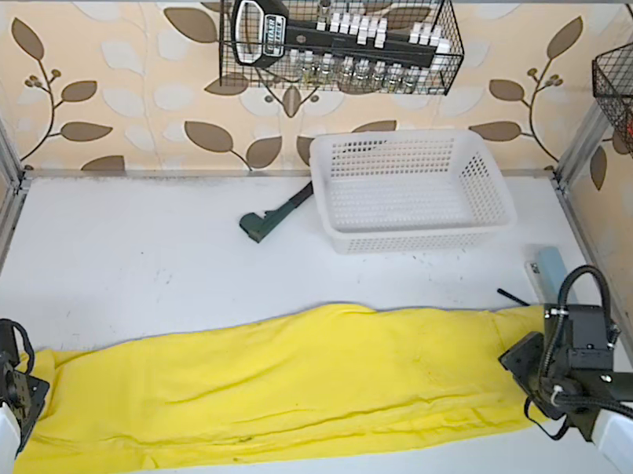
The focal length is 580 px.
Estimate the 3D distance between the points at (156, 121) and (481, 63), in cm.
62.5
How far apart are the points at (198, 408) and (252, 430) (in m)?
0.096
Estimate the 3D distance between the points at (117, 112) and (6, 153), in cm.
26.0
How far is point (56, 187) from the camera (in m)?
1.225
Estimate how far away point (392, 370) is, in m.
0.934
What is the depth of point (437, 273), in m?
1.071
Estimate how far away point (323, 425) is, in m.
0.870
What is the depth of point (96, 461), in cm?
85.4
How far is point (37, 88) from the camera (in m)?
1.107
